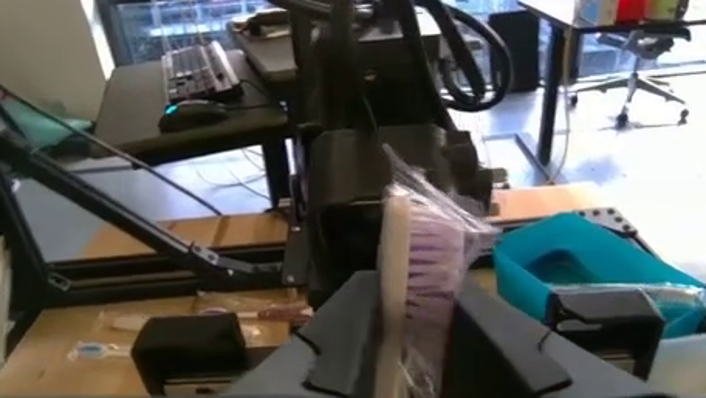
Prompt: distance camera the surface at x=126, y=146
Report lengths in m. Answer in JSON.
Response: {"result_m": 0.88}

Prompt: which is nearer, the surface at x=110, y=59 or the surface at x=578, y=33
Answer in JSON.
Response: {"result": "surface at x=578, y=33"}

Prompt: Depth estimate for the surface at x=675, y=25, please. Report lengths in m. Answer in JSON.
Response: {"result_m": 1.94}

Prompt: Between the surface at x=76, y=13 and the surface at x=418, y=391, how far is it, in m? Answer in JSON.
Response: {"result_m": 3.74}

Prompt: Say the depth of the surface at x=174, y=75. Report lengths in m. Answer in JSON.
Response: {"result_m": 1.15}

